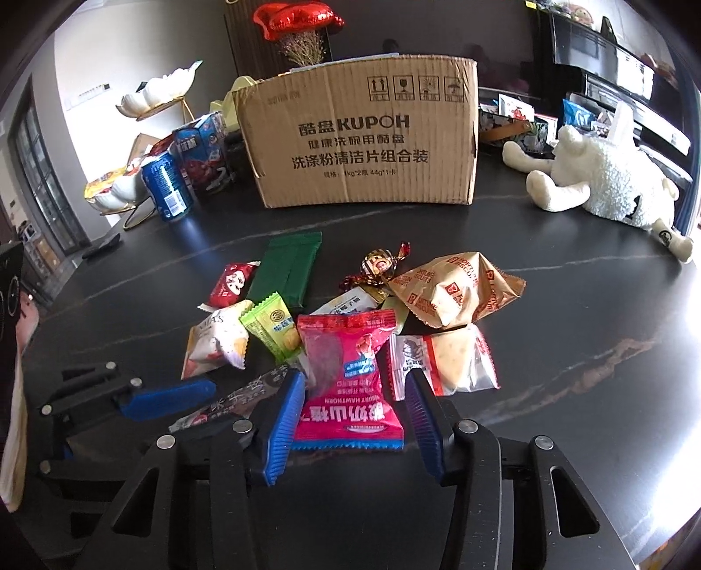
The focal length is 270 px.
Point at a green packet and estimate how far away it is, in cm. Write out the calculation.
Position in the image: (268, 319)
Endpoints: (260, 340), (292, 318)
Apparent size = sqrt((292 - 260)**2 + (340 - 318)**2) = 39 px
Real size ~ 2.5 cm
Distance from the camera = focal length * real size / apparent size = 270 * 2.5 / 39 = 17.3 cm
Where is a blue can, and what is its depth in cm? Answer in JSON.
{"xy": [164, 181], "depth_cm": 30.8}
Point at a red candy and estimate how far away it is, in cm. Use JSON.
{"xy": [227, 290], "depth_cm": 19.5}
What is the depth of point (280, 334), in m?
0.163
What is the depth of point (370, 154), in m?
0.226
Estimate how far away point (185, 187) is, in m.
0.350
